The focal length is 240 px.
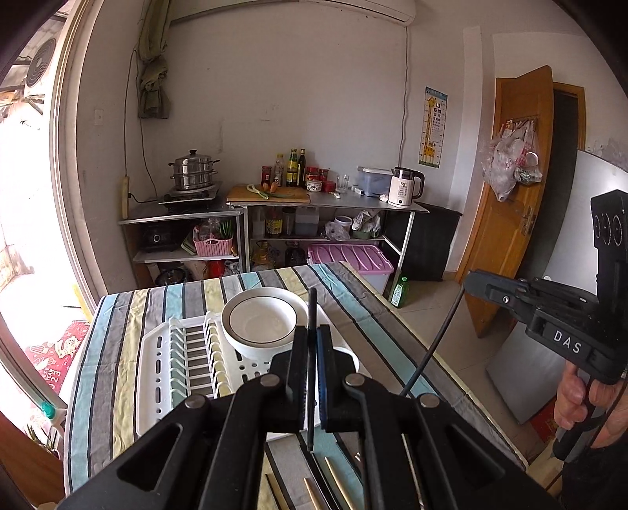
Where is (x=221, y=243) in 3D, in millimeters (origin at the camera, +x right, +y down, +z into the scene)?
(-480, -141, 1238)

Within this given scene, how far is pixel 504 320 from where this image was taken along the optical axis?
5.055 ft

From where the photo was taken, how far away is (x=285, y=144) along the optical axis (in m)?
1.452

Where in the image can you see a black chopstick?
(312, 306)

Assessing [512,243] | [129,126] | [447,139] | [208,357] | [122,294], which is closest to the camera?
[208,357]

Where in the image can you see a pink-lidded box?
(353, 261)

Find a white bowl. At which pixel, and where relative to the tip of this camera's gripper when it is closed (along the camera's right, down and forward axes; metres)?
(261, 322), offset (-0.087, 0.059, 0.288)

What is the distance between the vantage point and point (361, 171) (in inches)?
59.72

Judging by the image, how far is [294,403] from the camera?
73 mm

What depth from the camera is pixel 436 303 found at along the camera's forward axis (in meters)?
1.760

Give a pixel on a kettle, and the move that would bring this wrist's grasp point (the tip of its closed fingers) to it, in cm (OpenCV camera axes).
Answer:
(404, 190), offset (55.7, -50.0, 116.4)

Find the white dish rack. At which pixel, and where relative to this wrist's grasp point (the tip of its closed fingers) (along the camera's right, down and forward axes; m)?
(157, 361), offset (-0.285, 0.136, 0.232)

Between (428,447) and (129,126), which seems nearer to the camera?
(428,447)

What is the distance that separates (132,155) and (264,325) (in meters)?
1.382

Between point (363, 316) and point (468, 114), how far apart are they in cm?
207.0

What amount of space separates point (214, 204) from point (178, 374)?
1.048m

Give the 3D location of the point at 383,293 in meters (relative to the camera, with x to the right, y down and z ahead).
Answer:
(0.537, 0.175, 1.722)

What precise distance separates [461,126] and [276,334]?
2235 mm

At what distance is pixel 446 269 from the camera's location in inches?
79.51

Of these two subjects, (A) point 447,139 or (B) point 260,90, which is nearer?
(B) point 260,90

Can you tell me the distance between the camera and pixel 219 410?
6.7 centimetres

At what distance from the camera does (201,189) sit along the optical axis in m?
1.158

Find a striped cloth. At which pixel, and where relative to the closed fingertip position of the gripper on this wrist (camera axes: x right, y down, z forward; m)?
(118, 334), offset (-0.428, 0.108, 0.268)
